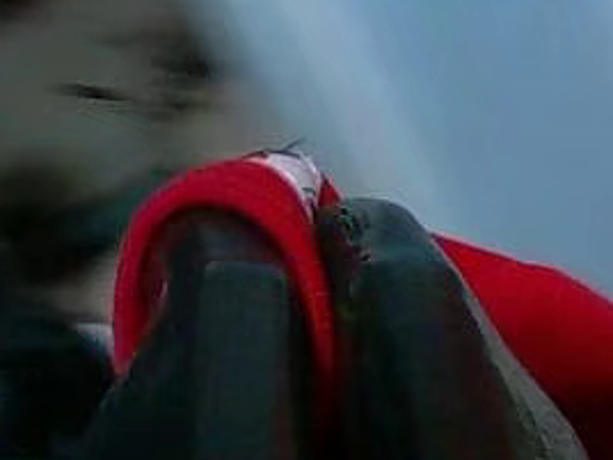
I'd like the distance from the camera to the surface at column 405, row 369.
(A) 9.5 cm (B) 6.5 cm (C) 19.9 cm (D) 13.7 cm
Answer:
B
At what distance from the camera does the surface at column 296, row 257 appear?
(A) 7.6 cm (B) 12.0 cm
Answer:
A
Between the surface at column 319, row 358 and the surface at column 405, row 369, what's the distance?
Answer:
0.8 cm.
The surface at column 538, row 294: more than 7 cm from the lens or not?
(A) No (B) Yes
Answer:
B
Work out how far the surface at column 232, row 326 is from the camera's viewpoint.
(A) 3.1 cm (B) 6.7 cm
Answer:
B
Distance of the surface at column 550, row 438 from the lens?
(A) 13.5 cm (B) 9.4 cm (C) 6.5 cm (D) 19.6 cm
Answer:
C
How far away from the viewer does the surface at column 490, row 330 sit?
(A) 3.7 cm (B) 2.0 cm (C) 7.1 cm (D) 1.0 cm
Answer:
C
